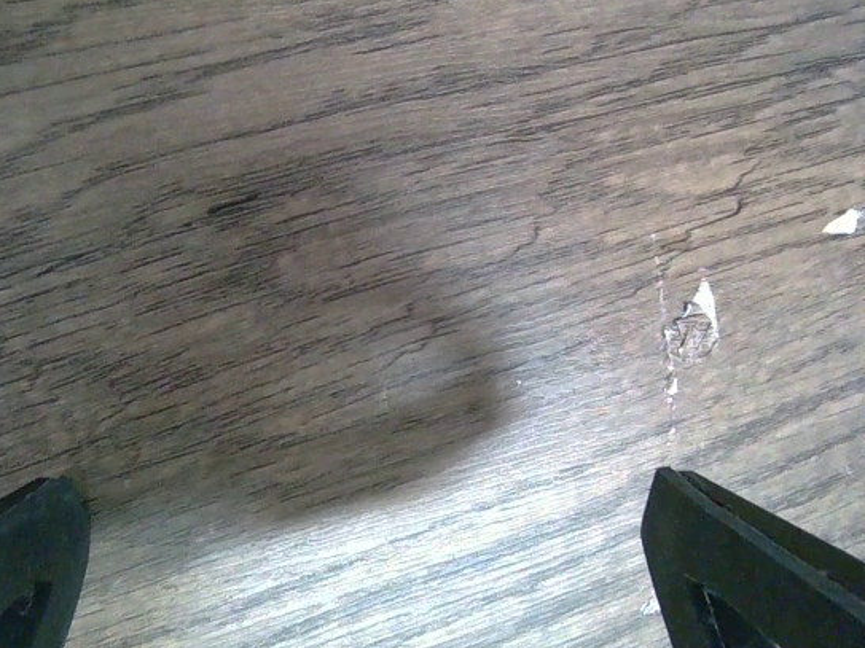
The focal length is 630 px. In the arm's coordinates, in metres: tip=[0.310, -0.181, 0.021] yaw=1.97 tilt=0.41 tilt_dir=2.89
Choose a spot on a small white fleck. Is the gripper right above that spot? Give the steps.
Small white fleck: at (841, 226)
Where the gripper would land: (344, 474)
Gap right in the image: about 0.107 m
Gap up in the image: about 0.041 m
Image right, in the arm's axes = (cos(yaw), sin(yaw)) = (cos(1.97), sin(1.97)) = (-0.389, 0.921)
Image up, in the arm's axes = (-sin(yaw), cos(yaw)) = (-0.921, -0.389)
Move = gap right * image right + gap up * image up = 0.107 * (-0.389, 0.921) + 0.041 * (-0.921, -0.389) = (-0.079, 0.083) m
New position = tip + move = (0.310, -0.181) + (-0.079, 0.083) = (0.231, -0.098) m
Distance to move = sqrt((-0.079)^2 + 0.083^2) = 0.115 m
Lined up (within 0.02 m)? 0.115 >= 0.02, so no
